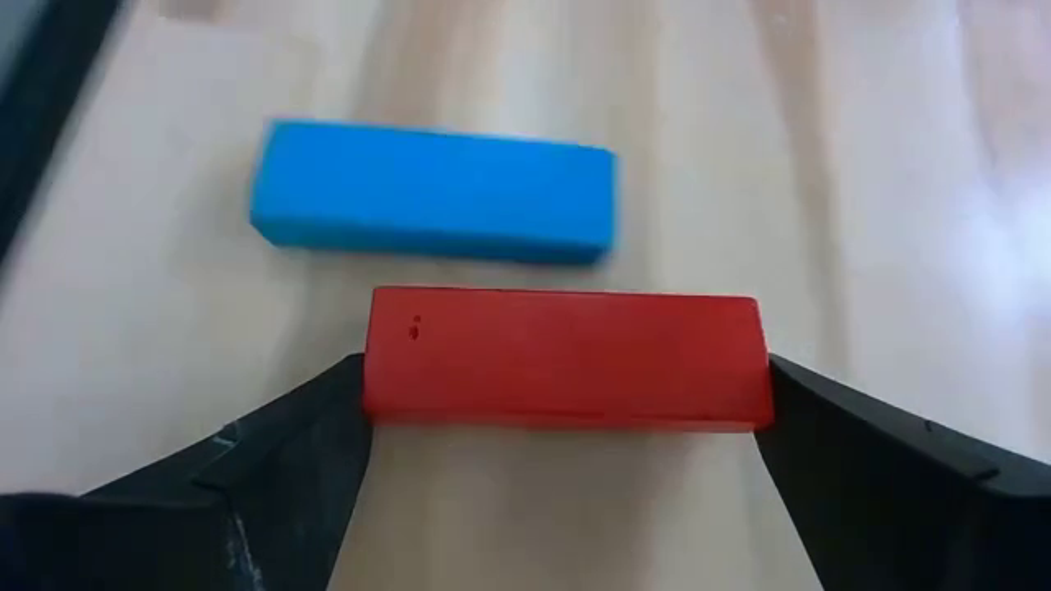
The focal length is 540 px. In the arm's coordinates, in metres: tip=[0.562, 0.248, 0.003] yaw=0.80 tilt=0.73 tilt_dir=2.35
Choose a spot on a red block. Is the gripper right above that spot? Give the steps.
Red block: at (567, 357)
Where the gripper would land: (574, 381)
Offset right in the image ~ -0.003 m
Offset up in the image ~ 0.001 m
Image right, in the arm's axes = (cos(yaw), sin(yaw)) = (cos(0.80), sin(0.80)) = (0.697, 0.717)
Image up, in the arm's axes = (-sin(yaw), cos(yaw)) = (-0.717, 0.697)
Move = offset right * image right + offset up * image up = -0.003 * (0.697, 0.717) + 0.001 * (-0.717, 0.697) = (-0.003, -0.001) m
Goal = tip + move = (0.562, 0.248) + (-0.003, -0.001) = (0.559, 0.247) m
Distance to move = sqrt((-0.003)**2 + (-0.001)**2) = 0.003 m
Lined up (within 0.02 m)? 0.003 < 0.02, so yes
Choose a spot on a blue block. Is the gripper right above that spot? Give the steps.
Blue block: at (436, 191)
Where the gripper would land: (574, 381)
Offset right in the image ~ -0.029 m
Offset up in the image ~ 0.037 m
Image right, in the arm's axes = (cos(yaw), sin(yaw)) = (cos(0.80), sin(0.80)) = (0.697, 0.717)
Image up, in the arm's axes = (-sin(yaw), cos(yaw)) = (-0.717, 0.697)
Move = offset right * image right + offset up * image up = -0.029 * (0.697, 0.717) + 0.037 * (-0.717, 0.697) = (-0.047, 0.005) m
Goal = tip + move = (0.562, 0.248) + (-0.047, 0.005) = (0.515, 0.253) m
Distance to move = sqrt((-0.047)**2 + 0.005**2) = 0.047 m
Lined up (within 0.02 m)? 0.047 >= 0.02, so no
